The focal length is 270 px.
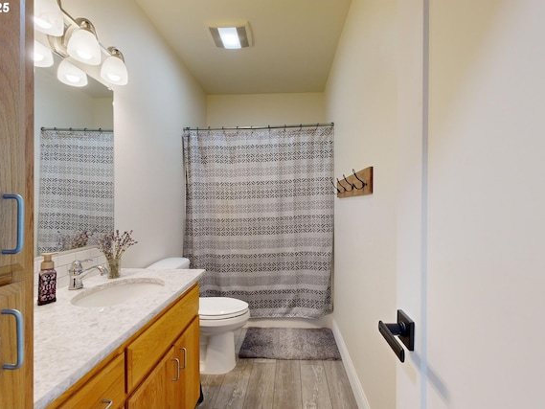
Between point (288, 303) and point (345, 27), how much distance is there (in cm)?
243

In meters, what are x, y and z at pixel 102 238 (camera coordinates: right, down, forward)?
(-0.89, 0.18, 1.42)

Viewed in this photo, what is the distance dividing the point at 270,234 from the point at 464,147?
2.28 meters

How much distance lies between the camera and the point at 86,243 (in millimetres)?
1417

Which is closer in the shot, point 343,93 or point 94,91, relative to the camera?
point 94,91

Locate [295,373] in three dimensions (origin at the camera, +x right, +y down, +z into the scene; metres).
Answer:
(0.17, 1.24, 2.00)

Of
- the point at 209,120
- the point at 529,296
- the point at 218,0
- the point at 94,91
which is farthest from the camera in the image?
the point at 209,120

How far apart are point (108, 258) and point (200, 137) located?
156cm

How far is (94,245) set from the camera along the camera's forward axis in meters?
1.46

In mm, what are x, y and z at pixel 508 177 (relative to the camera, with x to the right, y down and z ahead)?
(309, -35, 358)

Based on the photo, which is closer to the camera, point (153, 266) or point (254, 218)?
point (153, 266)

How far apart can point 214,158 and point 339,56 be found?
4.73 ft

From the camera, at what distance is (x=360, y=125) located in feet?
5.36

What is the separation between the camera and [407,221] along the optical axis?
2.07 feet

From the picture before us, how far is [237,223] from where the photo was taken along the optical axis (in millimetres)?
2677

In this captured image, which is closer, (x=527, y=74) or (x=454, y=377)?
(x=527, y=74)

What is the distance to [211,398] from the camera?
1.75m

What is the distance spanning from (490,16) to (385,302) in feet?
3.61

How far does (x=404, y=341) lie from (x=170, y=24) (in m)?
2.46

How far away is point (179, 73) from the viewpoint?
2.52 meters

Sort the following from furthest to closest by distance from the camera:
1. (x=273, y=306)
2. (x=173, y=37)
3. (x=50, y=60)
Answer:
(x=273, y=306)
(x=173, y=37)
(x=50, y=60)

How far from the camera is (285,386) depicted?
1.86 m

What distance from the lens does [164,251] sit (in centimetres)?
217
